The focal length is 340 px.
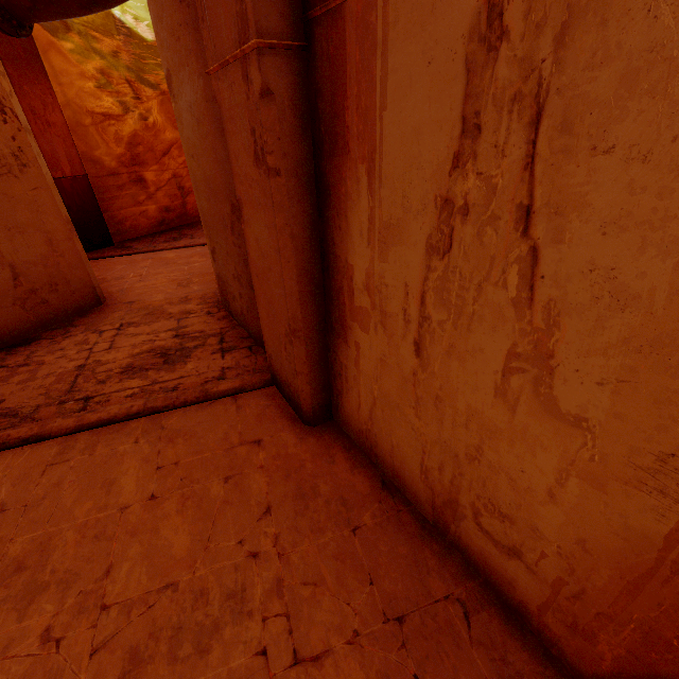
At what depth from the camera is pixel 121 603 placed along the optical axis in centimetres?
224

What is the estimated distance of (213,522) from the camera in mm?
2686

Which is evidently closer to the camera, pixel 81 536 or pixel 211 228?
pixel 81 536

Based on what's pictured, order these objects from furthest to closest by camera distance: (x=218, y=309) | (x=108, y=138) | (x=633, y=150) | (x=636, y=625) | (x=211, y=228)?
1. (x=108, y=138)
2. (x=218, y=309)
3. (x=211, y=228)
4. (x=636, y=625)
5. (x=633, y=150)

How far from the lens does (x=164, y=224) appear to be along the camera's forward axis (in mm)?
11469

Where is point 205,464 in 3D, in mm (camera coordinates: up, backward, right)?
(-1164, -3170, -1253)

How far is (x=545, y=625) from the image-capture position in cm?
191

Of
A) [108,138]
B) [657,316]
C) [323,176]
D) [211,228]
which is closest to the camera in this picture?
[657,316]

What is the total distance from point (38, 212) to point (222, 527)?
573 cm

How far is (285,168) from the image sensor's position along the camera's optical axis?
7.41 feet

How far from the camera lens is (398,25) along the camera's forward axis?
1.46m

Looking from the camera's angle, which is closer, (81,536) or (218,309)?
(81,536)

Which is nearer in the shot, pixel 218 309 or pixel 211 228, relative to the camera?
pixel 211 228

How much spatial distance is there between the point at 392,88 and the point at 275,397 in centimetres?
314

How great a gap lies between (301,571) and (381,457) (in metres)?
1.04

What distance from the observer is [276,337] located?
3.41 meters

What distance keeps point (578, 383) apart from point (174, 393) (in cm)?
398

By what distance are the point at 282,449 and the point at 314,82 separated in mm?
2915

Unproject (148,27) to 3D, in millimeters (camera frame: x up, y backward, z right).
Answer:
(9678, -10516, -5931)

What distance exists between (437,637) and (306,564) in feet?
3.01

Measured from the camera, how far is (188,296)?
258 inches

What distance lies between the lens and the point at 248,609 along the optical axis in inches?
85.9

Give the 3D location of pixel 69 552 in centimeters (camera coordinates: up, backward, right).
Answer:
(-159, -254, -202)
